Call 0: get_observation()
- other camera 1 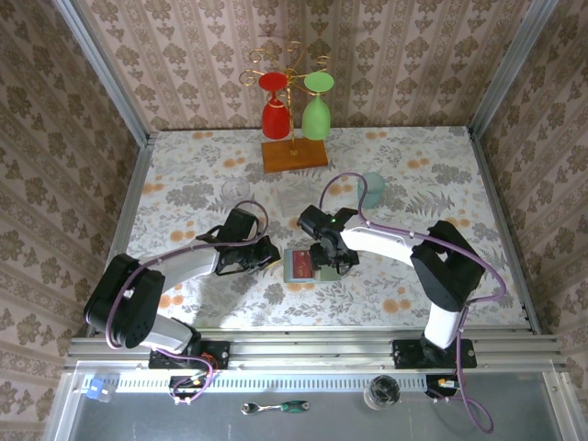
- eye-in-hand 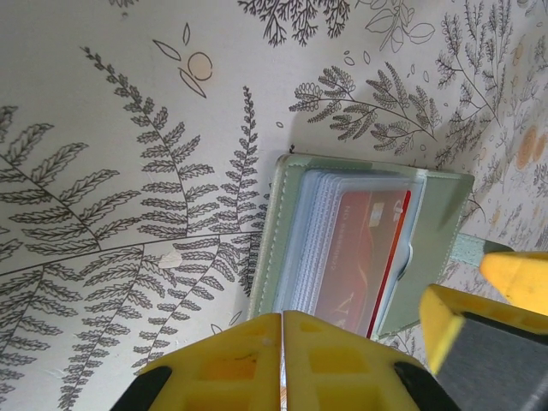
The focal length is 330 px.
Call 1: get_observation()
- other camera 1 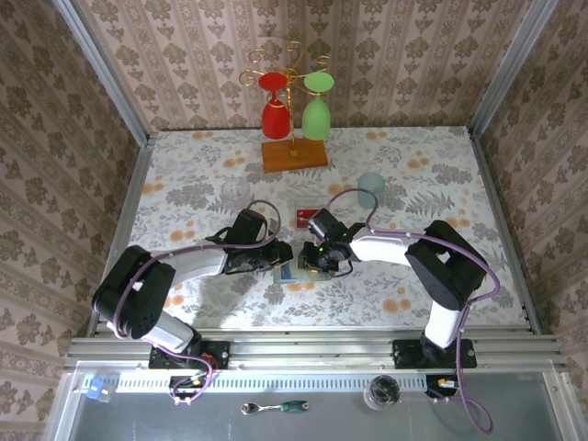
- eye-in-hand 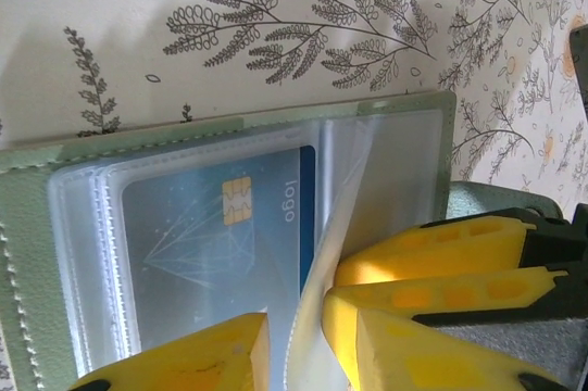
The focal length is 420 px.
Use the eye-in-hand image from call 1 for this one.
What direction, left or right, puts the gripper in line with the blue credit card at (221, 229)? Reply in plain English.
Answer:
It's left for the blue credit card at (221, 229).
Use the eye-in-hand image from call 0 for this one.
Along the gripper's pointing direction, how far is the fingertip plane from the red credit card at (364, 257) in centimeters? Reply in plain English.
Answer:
Roughly 5.6 cm ahead of the tips.
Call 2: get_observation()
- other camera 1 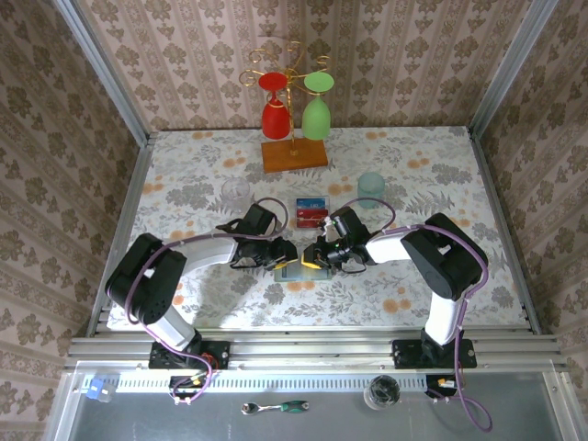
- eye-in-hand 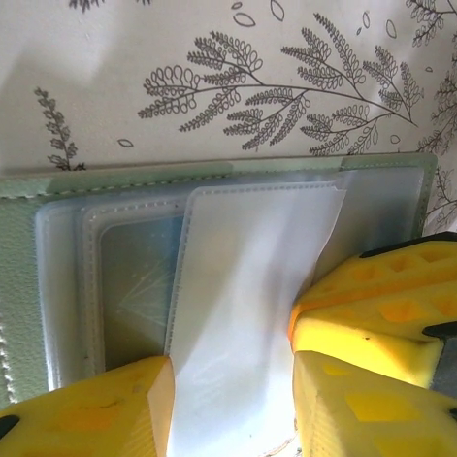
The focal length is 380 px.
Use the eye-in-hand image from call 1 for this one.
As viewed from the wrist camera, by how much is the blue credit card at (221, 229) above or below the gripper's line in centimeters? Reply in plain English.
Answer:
It's 1.7 cm up.
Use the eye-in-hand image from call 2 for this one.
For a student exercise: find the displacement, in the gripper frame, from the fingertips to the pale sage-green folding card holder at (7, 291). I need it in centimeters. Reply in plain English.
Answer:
Head 4.5 cm left, 2.9 cm up and 0.7 cm back.
